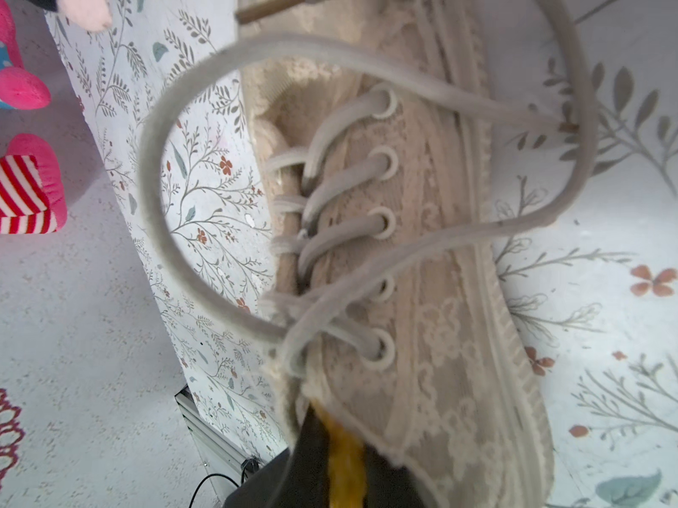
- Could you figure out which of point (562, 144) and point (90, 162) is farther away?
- Point (90, 162)
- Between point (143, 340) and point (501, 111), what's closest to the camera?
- Point (501, 111)
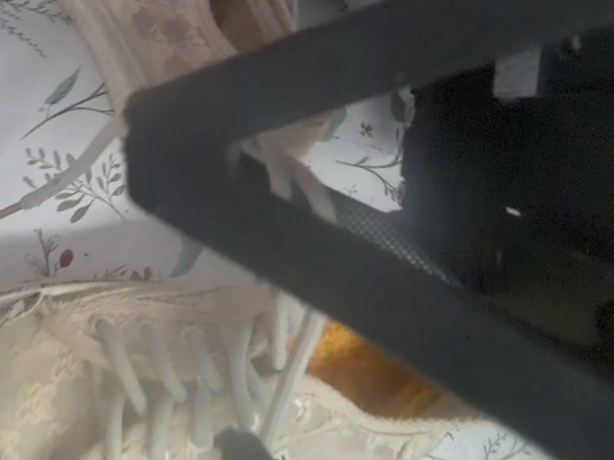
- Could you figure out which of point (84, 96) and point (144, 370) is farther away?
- Point (84, 96)
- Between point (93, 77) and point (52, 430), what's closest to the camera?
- Point (52, 430)
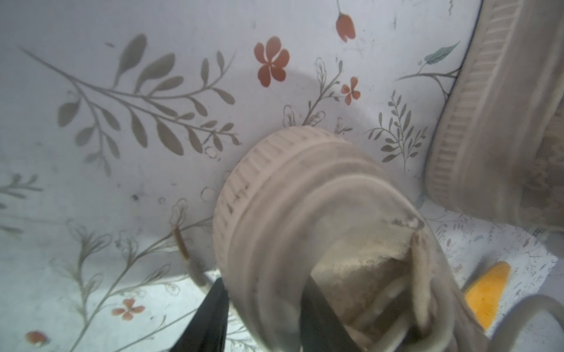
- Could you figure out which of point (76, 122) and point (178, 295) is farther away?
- Point (178, 295)
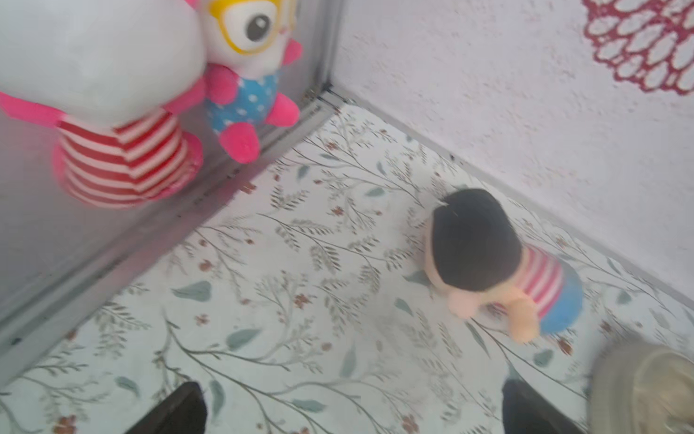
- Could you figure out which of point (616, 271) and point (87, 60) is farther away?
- Point (616, 271)
